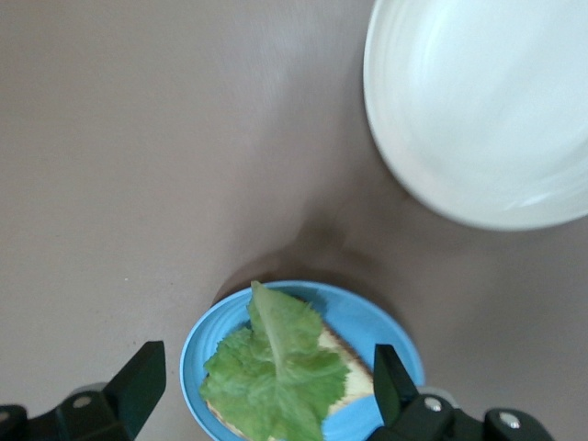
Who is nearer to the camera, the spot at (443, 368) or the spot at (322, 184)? the spot at (322, 184)
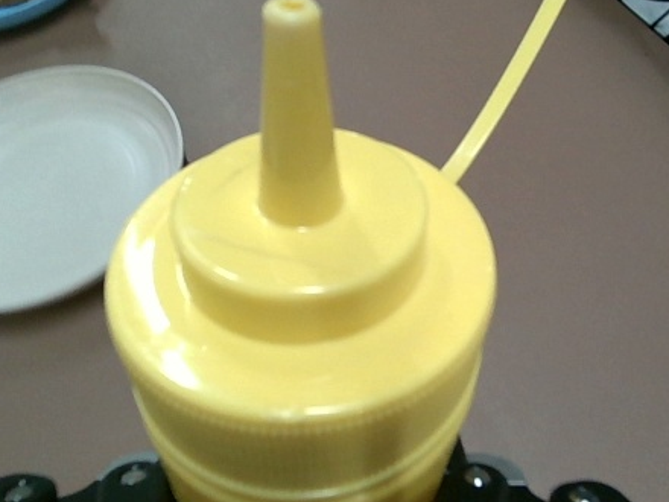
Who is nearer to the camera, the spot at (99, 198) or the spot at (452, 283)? the spot at (452, 283)
